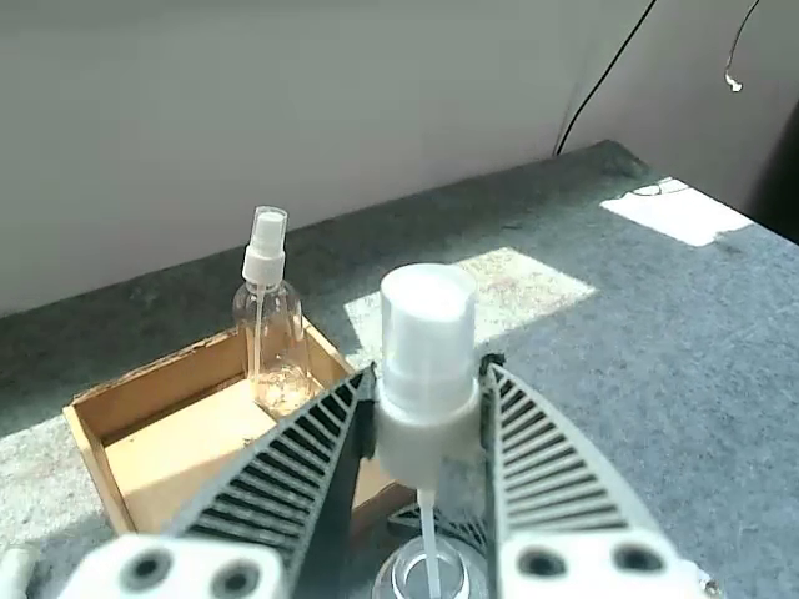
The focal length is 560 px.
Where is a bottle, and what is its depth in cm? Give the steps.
Position in the image: (267, 311)
Opposite edges: (234, 318), (300, 307)
Span in the image = sqrt((300 - 234)**2 + (318 - 307)**2) = 67 px
True span ~ 4.0 cm
Depth = focal length * true span / span in the image = 560 * 4.0 / 67 = 33.4 cm
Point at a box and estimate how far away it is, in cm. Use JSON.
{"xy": [156, 429], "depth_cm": 36.3}
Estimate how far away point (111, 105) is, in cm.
38.9
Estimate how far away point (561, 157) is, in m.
0.688
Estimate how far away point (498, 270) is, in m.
0.515
